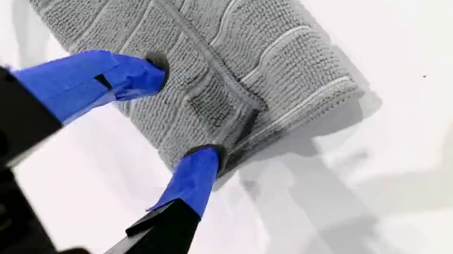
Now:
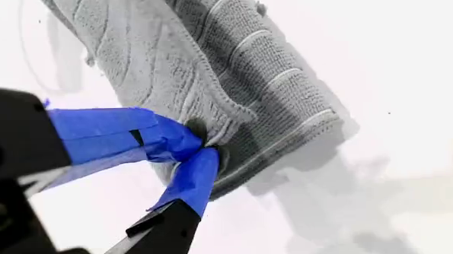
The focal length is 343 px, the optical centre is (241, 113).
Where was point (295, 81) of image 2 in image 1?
[303, 42]
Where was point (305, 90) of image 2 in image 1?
[317, 53]
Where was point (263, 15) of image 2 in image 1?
out of view
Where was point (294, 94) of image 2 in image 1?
[302, 58]
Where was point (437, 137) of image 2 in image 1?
out of view
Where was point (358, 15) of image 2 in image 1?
out of view
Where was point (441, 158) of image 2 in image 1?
out of view
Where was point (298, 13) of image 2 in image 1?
out of view
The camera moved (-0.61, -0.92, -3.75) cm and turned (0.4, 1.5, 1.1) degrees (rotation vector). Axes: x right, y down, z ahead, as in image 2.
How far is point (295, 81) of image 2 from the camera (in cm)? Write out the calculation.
Same point in image 1: (303, 42)
Lens distortion: small
Corrected for the turn = (303, 42) rotated by (-0.4, -1.5, -1.1) degrees = (292, 44)
Shift in y = 44 − 81 = -37 px
Pixels from centre = 44 − 113 = -69 px
Depth = (focal length × move down − pixels from centre × move ahead) ÷ shift = (343 × (-0.92) − (-69) × (-3.75)) ÷ (-37) = (-315.56 − 258.75) ÷ (-37) = -574.31 ÷ (-37) = 15.5 cm
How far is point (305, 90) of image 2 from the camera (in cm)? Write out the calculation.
Same point in image 1: (317, 53)
Lens distortion: small
Corrected for the turn = (317, 53) rotated by (-0.4, -1.5, -1.1) degrees = (306, 54)
Shift in y = 54 − 90 = -36 px
Pixels from centre = 54 − 113 = -59 px
Depth = (focal length × move down − pixels from centre × move ahead) ÷ shift = (343 × (-0.92) − (-59) × (-3.75)) ÷ (-36) = (-315.56 − 221.25) ÷ (-36) = -536.81 ÷ (-36) = 14.9 cm
